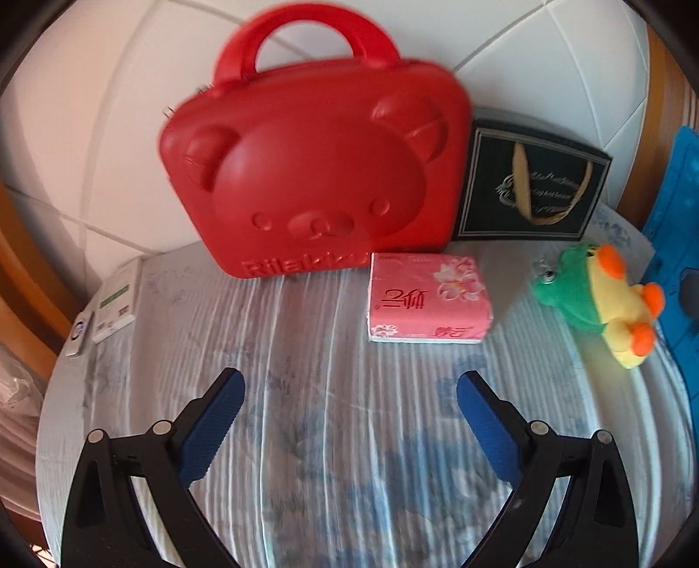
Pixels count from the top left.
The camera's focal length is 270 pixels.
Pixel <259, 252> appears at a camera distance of 27 centimeters.
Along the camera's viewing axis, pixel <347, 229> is 26 centimeters out.
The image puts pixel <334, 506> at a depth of 14 centimeters.
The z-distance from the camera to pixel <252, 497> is 14 centimeters.
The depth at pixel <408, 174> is 22 centimeters.
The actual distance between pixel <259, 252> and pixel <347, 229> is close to 9 centimeters.
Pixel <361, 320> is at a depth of 23 centimeters.
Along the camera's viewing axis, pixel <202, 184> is 20 centimeters out.
